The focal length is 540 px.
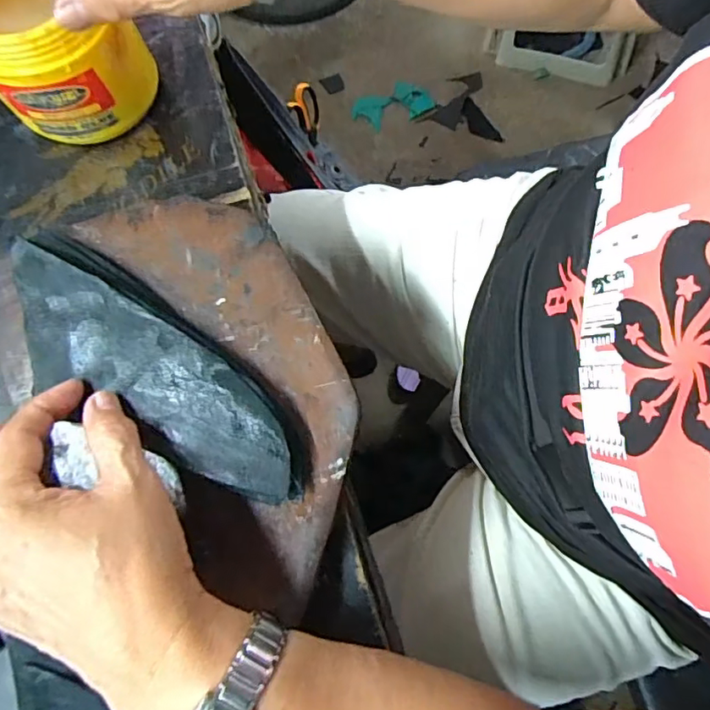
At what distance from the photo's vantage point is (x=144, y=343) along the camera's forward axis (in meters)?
0.306

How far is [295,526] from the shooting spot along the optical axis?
291 millimetres

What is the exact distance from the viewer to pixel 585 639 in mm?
355

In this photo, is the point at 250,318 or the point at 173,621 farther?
the point at 250,318

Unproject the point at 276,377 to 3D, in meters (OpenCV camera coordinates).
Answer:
(-0.041, 0.012, 0.313)

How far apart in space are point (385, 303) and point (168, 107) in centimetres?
21.6

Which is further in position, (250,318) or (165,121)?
(165,121)

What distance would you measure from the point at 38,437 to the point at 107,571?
7.7 centimetres

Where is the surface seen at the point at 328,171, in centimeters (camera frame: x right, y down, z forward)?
(-3.4, -28.6, 84.4)

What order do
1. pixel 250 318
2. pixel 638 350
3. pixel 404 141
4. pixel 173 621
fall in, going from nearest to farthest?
pixel 638 350 → pixel 173 621 → pixel 250 318 → pixel 404 141

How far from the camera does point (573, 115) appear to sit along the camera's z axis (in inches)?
46.11

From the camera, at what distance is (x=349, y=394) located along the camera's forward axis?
1.006 feet

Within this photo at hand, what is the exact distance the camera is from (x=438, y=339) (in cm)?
46.8

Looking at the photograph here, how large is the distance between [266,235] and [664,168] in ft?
0.739

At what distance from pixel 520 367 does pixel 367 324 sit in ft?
0.678

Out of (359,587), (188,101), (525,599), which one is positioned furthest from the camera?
(188,101)

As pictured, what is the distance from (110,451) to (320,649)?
130 mm

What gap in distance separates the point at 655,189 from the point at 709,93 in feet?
0.120

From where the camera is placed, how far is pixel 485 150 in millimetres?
1188

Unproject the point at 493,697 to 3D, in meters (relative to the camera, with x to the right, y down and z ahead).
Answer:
(0.068, 0.163, 0.254)

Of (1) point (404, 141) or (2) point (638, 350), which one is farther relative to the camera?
(1) point (404, 141)

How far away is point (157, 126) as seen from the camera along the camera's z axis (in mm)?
393

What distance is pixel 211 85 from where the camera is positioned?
40.3 cm
